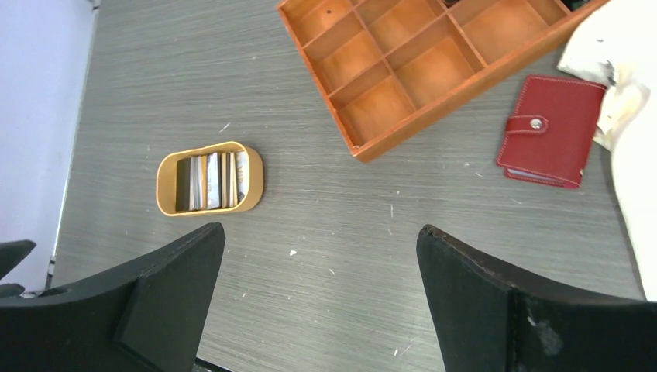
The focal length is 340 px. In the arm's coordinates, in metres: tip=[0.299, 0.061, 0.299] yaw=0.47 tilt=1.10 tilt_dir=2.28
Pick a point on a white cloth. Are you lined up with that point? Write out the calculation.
White cloth: at (610, 56)
Where the gripper would land, going straight down: (420, 242)
Offset right in the image ≈ 0.191 m
Offset up in the image ≈ 0.171 m
Image right, in the arm's axes = (cos(yaw), sin(yaw)) = (cos(0.47), sin(0.47)) = (0.892, 0.453)
Image up, in the arm's axes = (-sin(yaw), cos(yaw)) = (-0.453, 0.892)
Move = offset right × image right + offset up × image up = 0.191 × (0.892, 0.453) + 0.171 × (-0.453, 0.892) = (0.093, 0.239) m
Goal = tip + move = (0.299, 0.061) + (0.093, 0.239) = (0.392, 0.300) m
Distance to move = √(0.093² + 0.239²) = 0.256 m
Lined up (within 0.02 m)? 0.256 ≥ 0.02, so no
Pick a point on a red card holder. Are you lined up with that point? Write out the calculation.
Red card holder: at (551, 123)
Where the gripper would land, going straight down: (420, 242)
Offset right in the image ≈ 0.142 m
Offset up in the image ≈ 0.119 m
Image right, in the arm's axes = (cos(yaw), sin(yaw)) = (cos(0.47), sin(0.47)) = (0.892, 0.453)
Image up, in the arm's axes = (-sin(yaw), cos(yaw)) = (-0.453, 0.892)
Move = offset right × image right + offset up × image up = 0.142 × (0.892, 0.453) + 0.119 × (-0.453, 0.892) = (0.073, 0.170) m
Goal = tip + move = (0.299, 0.061) + (0.073, 0.170) = (0.372, 0.231) m
Distance to move = √(0.073² + 0.170²) = 0.185 m
Lined up (within 0.02 m)? 0.185 ≥ 0.02, so no
